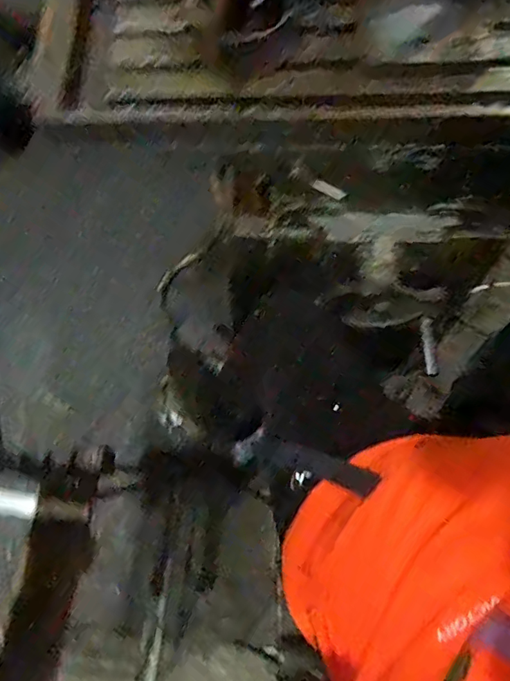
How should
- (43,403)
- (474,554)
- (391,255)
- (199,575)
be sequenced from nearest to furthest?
(474,554) → (391,255) → (199,575) → (43,403)

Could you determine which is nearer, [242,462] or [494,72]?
[494,72]

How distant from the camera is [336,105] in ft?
1.765

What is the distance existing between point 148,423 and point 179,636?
0.546 meters

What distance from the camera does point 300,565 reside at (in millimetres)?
478

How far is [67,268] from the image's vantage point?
1393mm

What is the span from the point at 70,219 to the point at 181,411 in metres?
0.706

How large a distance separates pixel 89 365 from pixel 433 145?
3.623ft

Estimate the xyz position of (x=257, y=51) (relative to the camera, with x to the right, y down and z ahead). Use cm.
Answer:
(-0.1, -29.4, 51.4)

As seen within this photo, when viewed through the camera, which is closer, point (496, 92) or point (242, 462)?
point (496, 92)

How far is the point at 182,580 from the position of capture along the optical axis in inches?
46.27

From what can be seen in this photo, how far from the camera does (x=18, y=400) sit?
1.296m

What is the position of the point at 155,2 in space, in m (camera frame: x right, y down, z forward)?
(-0.119, -0.391, 0.575)

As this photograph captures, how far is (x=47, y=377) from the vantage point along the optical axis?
1.327 meters

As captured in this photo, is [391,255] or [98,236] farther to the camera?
[98,236]

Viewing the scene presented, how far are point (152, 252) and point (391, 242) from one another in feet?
2.801

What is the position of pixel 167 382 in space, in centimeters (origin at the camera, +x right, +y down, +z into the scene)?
(-20.3, 9.8, 108.3)

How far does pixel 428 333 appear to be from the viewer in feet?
2.251

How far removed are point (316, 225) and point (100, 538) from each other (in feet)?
2.941

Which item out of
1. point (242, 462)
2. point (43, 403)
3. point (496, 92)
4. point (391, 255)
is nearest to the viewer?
point (496, 92)

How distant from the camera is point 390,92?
53.3 cm

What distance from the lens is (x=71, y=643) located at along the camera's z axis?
102.6cm

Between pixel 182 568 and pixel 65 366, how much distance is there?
0.637 m
